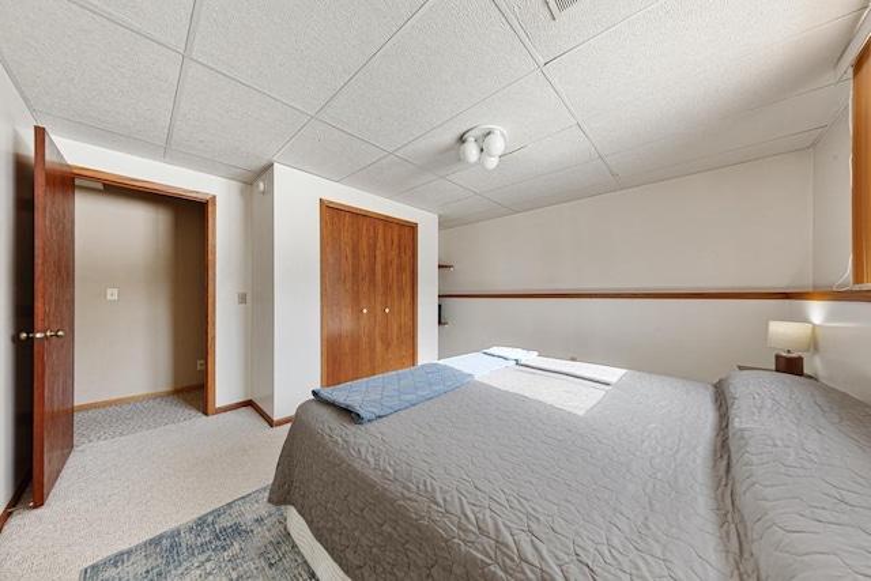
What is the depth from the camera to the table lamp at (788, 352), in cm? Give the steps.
Edge pixels: (791, 321), (791, 374)
Real size across the line of sight ≈ 32.9 cm
Apparent size = 374 − 321 = 53 px
Focal length ≈ 300 px
Depth = focal length × real size / apparent size = 300 × 32.9 / 53 = 186.2 cm
